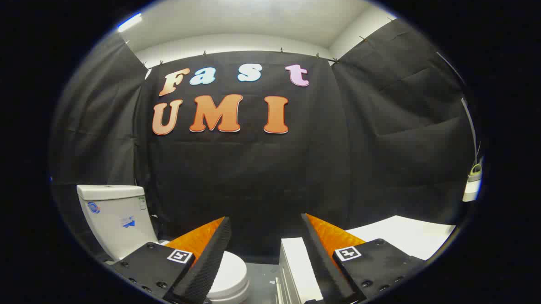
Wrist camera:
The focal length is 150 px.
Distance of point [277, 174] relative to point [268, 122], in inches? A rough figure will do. 17 in
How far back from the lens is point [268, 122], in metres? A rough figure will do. 1.08 m
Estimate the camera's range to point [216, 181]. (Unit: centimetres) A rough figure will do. 105 cm
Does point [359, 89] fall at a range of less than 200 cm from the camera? yes
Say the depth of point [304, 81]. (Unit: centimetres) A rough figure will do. 112 cm
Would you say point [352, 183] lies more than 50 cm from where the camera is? yes
